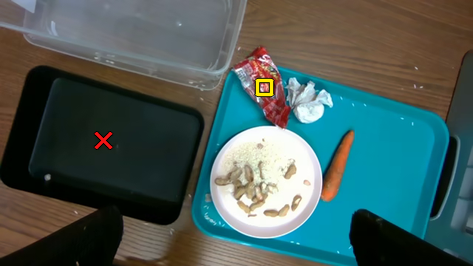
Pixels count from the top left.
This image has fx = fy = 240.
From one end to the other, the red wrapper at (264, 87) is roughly 12 cm.
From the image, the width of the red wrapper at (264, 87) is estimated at 6 cm.
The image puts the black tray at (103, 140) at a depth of 39 cm.
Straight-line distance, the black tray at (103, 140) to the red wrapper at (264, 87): 28 cm.
